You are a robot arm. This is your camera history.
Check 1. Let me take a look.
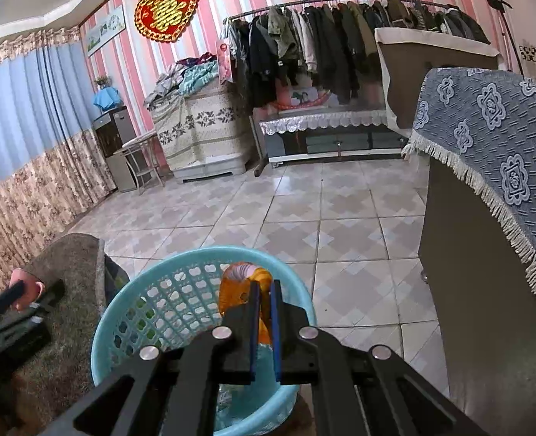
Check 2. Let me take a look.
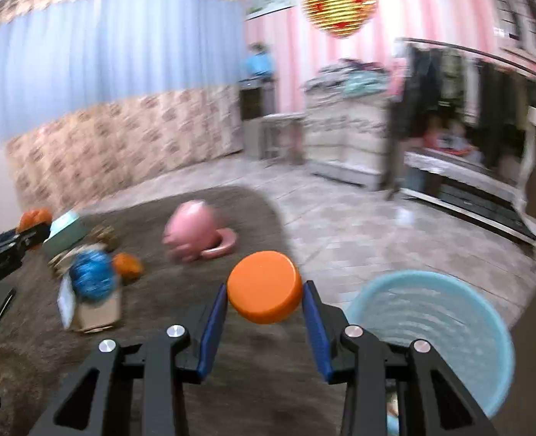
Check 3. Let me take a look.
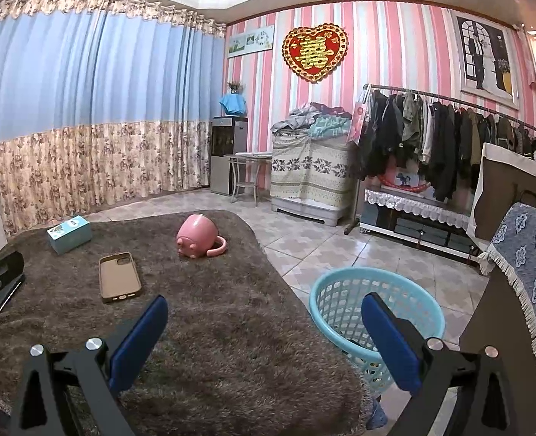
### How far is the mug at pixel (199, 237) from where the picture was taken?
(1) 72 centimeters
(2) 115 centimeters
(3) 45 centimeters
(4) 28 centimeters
3

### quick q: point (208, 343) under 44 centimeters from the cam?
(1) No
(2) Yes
2

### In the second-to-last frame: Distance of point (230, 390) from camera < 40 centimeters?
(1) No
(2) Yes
2

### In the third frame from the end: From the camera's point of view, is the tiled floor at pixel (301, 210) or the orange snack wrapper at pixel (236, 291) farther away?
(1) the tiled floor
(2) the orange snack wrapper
1

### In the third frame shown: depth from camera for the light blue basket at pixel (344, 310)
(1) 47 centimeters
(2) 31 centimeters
1

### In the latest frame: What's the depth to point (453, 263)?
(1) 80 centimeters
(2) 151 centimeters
2

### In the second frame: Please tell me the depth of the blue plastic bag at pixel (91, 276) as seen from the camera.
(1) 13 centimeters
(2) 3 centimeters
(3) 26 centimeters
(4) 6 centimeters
3

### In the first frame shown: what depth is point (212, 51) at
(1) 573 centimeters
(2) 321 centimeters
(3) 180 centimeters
3

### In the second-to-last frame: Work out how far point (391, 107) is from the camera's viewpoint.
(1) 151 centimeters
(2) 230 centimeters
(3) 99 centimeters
1

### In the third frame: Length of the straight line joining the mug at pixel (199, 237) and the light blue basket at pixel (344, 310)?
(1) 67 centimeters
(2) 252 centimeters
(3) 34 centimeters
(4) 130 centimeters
3

